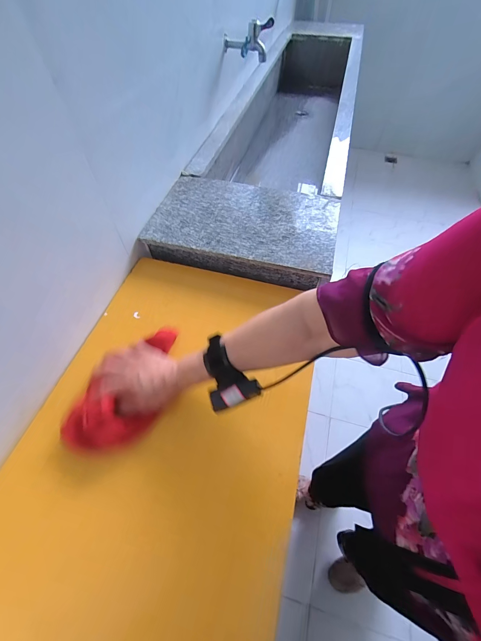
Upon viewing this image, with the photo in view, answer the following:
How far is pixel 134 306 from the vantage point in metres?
0.540

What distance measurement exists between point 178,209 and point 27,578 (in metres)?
0.642

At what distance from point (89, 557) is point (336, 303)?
0.441m

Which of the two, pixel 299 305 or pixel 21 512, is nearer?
pixel 299 305

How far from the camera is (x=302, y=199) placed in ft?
2.153

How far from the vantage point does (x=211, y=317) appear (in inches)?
20.81

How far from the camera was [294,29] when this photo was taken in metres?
1.494

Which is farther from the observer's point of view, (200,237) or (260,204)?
(260,204)

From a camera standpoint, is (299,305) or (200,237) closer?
(299,305)

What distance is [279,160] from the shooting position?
1.222 m

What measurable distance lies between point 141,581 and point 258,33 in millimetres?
1195

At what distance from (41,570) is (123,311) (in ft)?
1.226

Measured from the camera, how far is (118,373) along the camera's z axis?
1.392ft

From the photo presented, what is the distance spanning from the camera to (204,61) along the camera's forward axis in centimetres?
74.8

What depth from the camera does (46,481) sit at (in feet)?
1.309

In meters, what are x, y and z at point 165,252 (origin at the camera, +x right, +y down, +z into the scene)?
(-0.170, -0.154, 0.637)

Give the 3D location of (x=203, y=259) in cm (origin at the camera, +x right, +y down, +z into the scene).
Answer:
(-8.1, -13.3, 61.6)

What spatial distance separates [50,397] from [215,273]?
14.38 inches

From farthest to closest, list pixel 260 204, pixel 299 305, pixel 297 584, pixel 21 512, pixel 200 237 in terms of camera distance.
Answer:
pixel 297 584
pixel 260 204
pixel 200 237
pixel 21 512
pixel 299 305

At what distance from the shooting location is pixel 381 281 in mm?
252

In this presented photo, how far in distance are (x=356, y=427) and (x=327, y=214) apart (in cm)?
92.7

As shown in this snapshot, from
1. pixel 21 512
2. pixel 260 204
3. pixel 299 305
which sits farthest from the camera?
pixel 260 204

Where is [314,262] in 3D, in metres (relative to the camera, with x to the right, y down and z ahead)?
(0.144, -0.113, 0.547)
